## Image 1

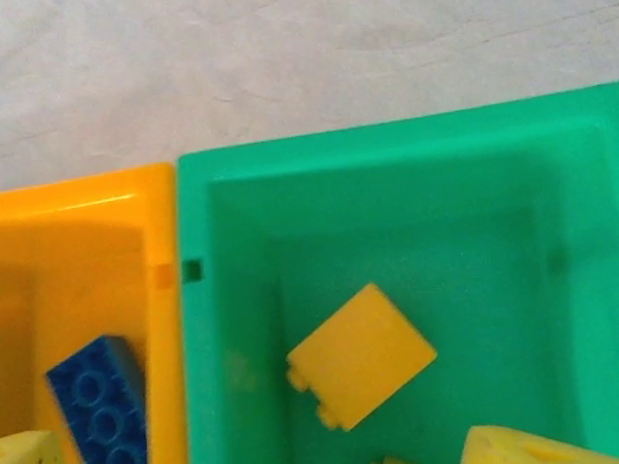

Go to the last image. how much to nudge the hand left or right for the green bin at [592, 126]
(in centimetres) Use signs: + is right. 7.9
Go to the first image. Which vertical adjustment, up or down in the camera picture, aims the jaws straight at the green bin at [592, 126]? up
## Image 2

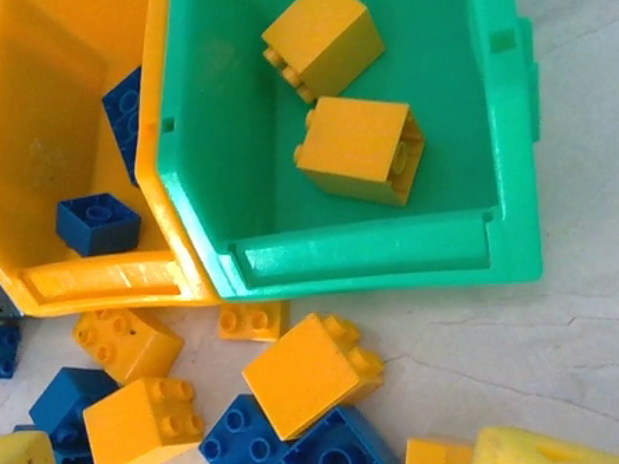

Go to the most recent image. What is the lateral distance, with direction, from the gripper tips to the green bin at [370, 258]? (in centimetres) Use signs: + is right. 4.0
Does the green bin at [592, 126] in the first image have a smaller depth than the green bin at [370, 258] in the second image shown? Yes.
